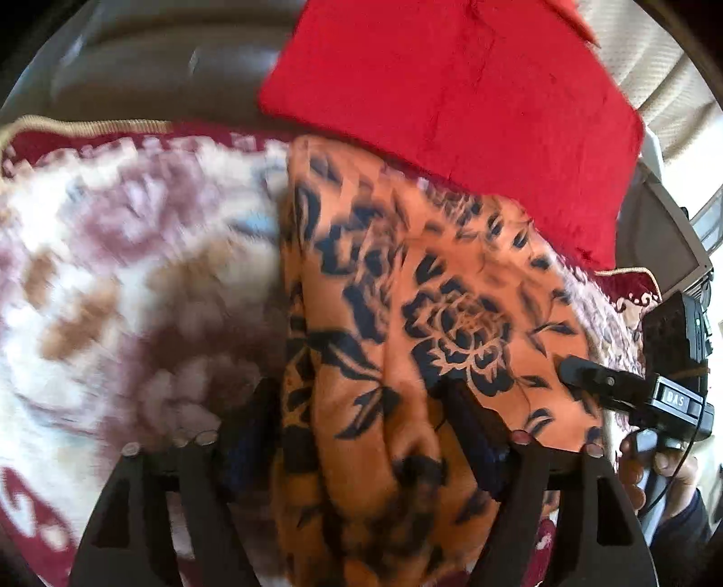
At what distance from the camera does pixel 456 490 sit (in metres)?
0.078

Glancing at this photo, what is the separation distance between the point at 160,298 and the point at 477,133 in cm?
38.7

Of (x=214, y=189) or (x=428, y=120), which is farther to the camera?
(x=428, y=120)

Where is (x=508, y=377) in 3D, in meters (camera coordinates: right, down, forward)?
(0.074, 0.034, 0.124)

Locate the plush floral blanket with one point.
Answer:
(113, 270)

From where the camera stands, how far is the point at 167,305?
0.123 meters

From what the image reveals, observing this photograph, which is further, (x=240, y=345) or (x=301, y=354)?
(x=240, y=345)

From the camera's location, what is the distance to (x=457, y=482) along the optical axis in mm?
80

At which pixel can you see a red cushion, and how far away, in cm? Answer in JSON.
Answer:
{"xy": [451, 113], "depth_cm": 27.2}

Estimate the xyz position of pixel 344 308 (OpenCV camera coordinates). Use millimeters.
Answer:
(-6, 0, 93)

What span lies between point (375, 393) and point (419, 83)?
341 mm

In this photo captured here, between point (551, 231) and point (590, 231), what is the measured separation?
15.0 centimetres

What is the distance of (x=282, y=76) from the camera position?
0.205 m

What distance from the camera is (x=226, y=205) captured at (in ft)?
0.522

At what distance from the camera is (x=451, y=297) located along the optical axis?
0.137 metres

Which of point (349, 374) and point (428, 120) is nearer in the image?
point (349, 374)

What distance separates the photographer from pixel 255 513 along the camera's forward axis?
0.090 m

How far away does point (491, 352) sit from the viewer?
0.128 meters

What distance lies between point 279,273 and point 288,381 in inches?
2.95
